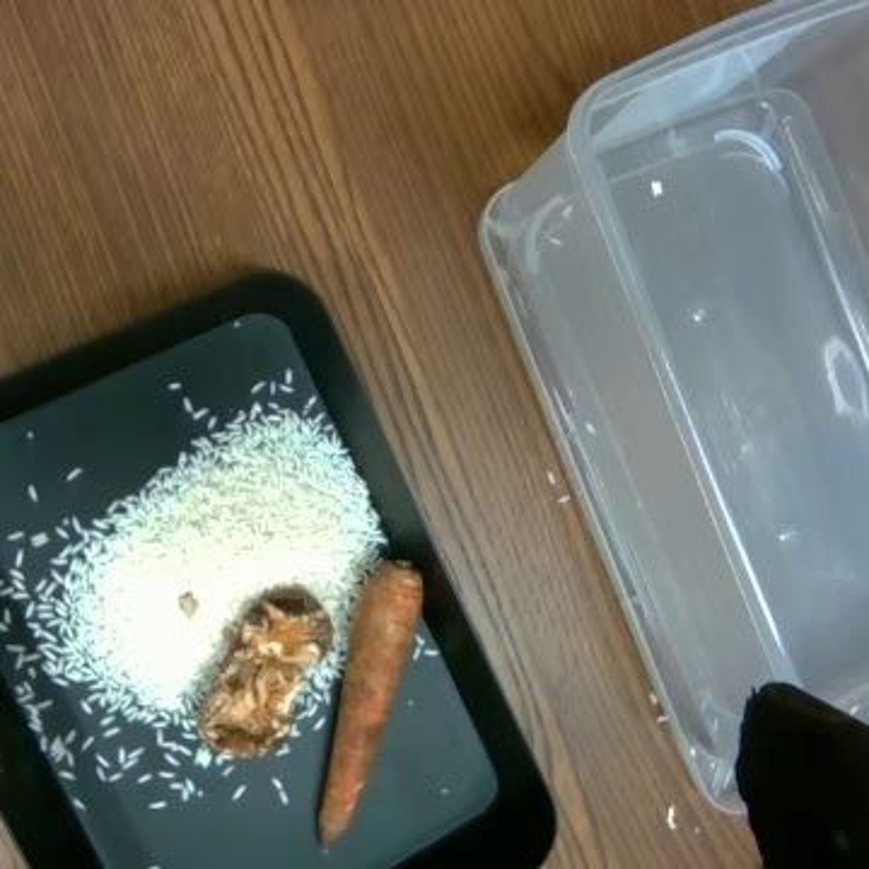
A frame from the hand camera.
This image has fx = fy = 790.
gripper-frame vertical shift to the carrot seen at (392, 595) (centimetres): down: 12.9
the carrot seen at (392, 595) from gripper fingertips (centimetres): 23.3
